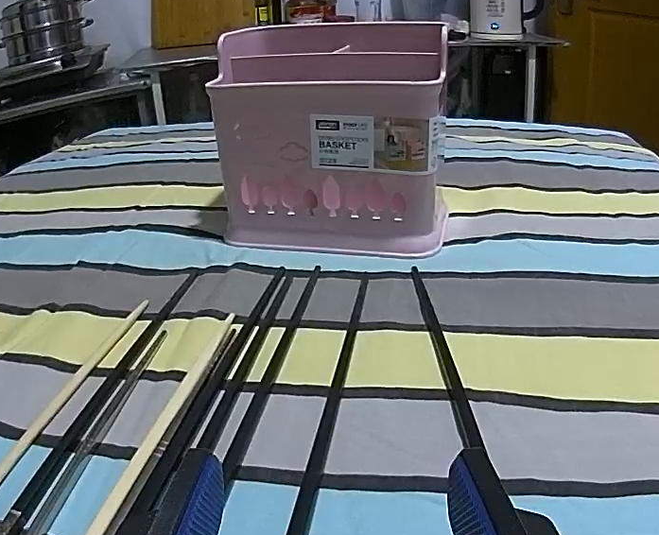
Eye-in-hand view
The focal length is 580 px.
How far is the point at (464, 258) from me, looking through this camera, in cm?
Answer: 35.1 centimeters
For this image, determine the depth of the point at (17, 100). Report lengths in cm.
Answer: 129.7 centimeters
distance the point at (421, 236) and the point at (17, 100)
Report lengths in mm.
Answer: 1334 millimeters
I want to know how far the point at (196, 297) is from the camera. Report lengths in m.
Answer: 0.331 meters
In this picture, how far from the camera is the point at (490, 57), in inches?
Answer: 68.7 inches
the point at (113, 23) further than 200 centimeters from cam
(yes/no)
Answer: no
